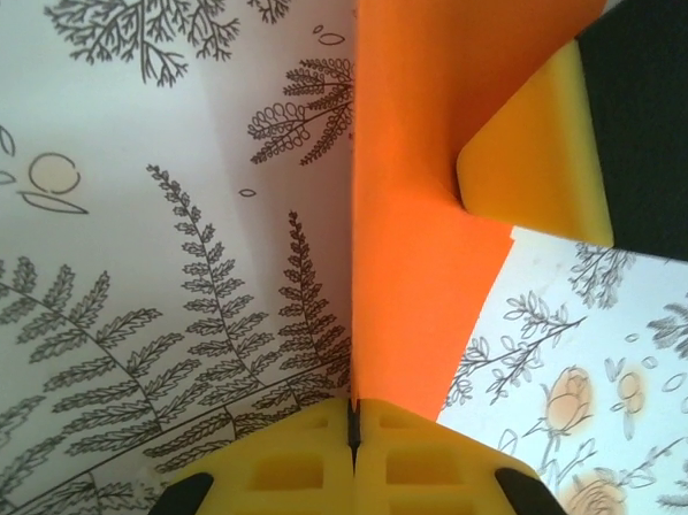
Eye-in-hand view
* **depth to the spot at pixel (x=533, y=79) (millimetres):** 80
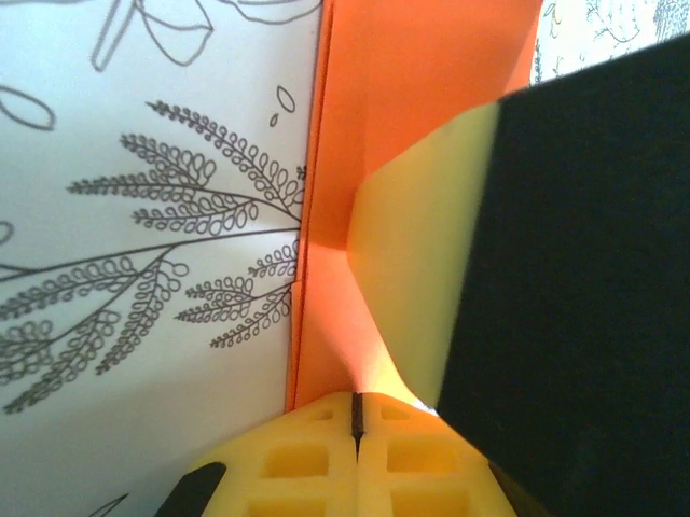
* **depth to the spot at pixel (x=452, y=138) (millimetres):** 49
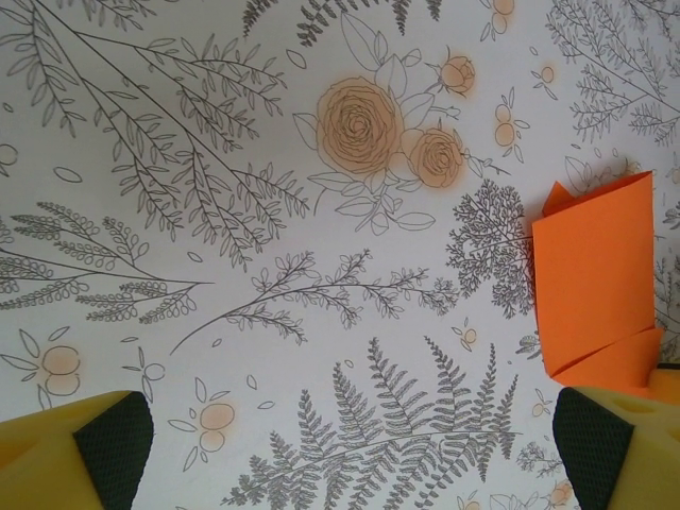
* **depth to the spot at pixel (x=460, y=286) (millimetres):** 204
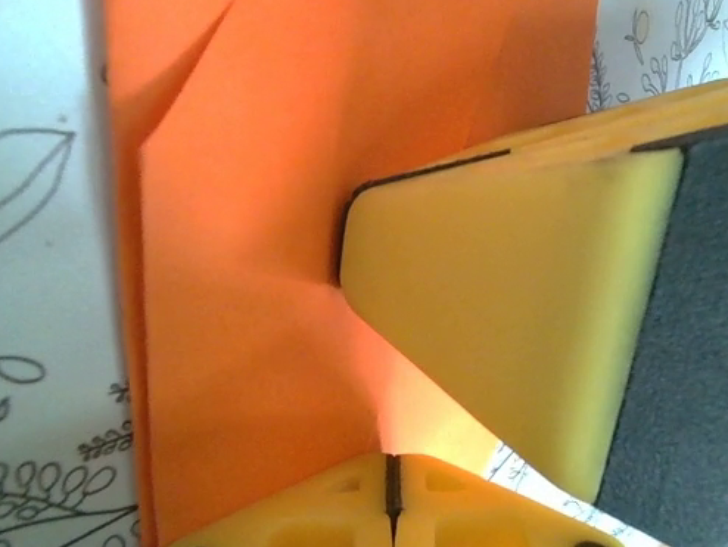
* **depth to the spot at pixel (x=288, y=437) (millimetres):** 78
